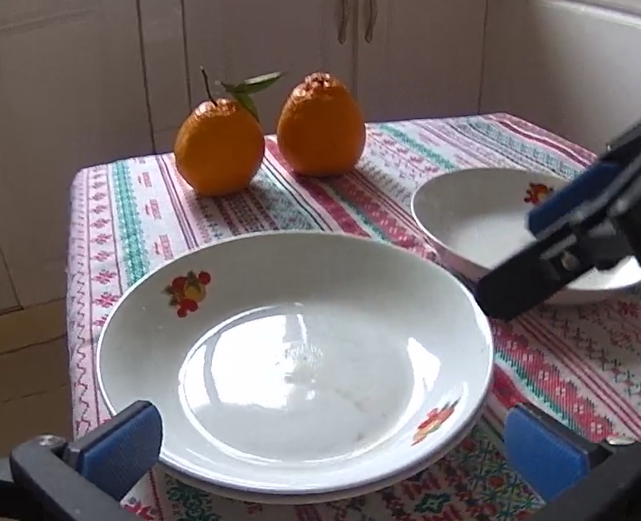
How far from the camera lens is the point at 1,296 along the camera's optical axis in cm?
104.8

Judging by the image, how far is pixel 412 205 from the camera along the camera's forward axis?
1.209ft

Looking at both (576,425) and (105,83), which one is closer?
(576,425)

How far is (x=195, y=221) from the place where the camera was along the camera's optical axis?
42.4cm

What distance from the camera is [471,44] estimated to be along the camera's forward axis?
4.160 feet

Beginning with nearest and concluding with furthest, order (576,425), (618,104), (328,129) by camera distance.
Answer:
(576,425) → (328,129) → (618,104)

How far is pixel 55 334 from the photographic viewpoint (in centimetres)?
114.2

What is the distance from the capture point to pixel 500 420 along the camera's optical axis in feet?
0.79

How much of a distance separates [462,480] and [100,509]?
179mm

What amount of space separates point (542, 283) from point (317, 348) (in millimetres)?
134

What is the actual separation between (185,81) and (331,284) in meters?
0.86

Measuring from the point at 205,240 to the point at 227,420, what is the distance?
192 millimetres

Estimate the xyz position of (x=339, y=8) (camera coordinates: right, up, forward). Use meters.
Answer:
(0.037, 0.546, 1.087)

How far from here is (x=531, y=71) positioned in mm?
1163

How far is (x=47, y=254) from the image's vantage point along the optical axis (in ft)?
3.48

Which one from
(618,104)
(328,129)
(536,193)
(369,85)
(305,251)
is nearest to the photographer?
(305,251)

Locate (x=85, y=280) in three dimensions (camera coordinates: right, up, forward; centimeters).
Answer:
(-16.2, -1.3, 35.0)

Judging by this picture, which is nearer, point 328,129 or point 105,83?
point 328,129

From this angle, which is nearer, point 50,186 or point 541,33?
point 50,186

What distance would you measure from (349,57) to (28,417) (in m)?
1.03

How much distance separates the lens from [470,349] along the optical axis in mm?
236

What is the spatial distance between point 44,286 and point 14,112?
0.39 m

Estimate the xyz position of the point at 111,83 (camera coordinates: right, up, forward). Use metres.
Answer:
(-0.408, 0.346, 0.964)
